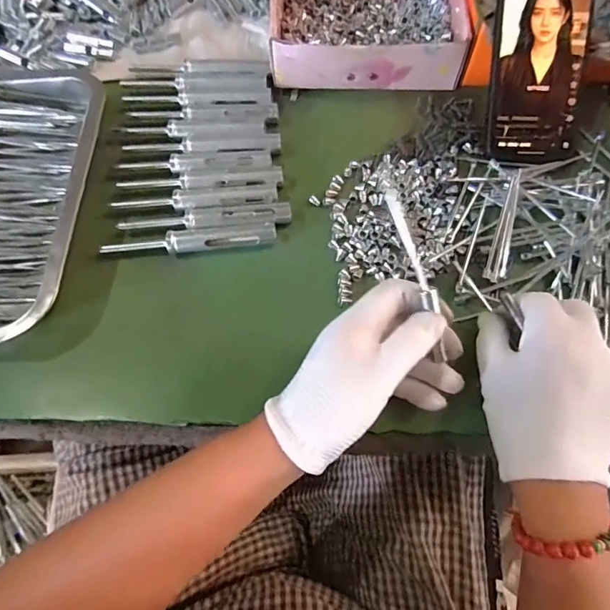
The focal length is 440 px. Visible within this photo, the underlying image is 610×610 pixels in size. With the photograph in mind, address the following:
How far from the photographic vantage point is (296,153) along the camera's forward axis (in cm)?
39.3

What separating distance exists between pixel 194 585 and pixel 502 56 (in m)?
0.53

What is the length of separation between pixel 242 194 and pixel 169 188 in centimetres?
6.4

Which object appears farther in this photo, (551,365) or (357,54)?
(357,54)

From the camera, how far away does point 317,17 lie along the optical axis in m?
0.43

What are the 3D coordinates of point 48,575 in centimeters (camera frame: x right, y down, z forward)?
(-13.9, 14.7, 25.6)

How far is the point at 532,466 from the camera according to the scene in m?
0.25

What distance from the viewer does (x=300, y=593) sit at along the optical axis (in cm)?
37.1

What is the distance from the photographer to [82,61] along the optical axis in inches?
17.66

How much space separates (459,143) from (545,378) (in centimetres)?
22.6

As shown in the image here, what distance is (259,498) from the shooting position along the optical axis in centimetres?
26.7

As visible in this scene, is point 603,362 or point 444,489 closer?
point 603,362

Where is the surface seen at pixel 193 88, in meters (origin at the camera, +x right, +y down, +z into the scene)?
(-0.106, -0.208, 0.414)

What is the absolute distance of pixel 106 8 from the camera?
1.504 ft

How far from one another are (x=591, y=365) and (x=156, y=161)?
0.37 meters

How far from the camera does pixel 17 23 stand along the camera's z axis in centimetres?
44.9

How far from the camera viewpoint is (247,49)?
0.44m

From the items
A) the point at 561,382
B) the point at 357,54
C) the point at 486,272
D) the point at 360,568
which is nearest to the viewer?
the point at 561,382

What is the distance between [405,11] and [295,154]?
0.633ft

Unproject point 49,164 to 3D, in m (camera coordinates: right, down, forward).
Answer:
(-0.240, -0.133, 0.419)

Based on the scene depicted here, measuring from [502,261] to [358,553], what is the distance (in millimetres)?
298

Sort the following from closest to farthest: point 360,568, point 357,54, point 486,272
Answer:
point 486,272
point 357,54
point 360,568

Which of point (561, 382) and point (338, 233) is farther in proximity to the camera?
point (338, 233)
